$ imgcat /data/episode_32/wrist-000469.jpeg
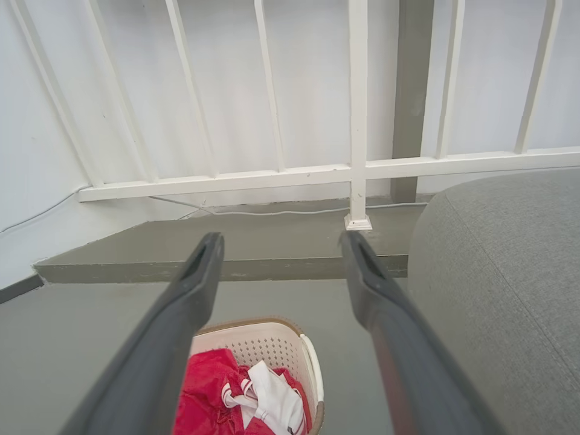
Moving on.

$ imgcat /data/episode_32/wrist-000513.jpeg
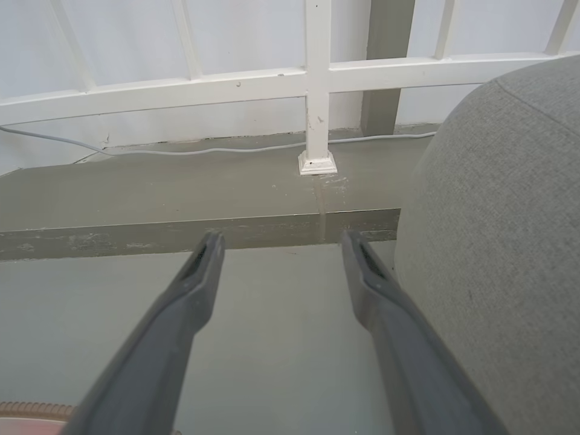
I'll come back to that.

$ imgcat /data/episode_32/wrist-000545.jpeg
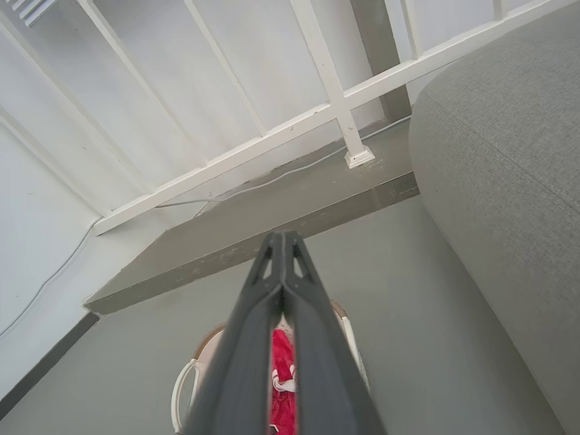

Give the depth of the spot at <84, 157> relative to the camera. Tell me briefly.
About 88.4 cm.

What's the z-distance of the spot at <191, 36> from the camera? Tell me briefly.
Looks like 84.9 cm.

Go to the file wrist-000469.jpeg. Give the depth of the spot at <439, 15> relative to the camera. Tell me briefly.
77.7 cm, roughly.

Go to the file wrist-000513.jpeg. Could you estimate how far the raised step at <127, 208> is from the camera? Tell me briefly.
Around 54.0 cm.

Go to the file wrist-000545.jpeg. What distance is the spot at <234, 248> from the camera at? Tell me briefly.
That's 83.9 cm.

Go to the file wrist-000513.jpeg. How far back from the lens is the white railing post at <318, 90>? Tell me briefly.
Close to 50.3 cm.

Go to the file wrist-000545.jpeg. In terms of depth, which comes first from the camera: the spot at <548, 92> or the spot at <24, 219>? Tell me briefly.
That's the spot at <548, 92>.

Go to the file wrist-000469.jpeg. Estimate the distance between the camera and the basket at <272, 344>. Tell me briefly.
I'd estimate 54.2 cm.

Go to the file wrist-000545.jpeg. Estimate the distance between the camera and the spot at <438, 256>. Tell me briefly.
Around 59.8 cm.

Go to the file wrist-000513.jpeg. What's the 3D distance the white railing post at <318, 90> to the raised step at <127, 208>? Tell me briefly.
They're about 40.9 cm apart.

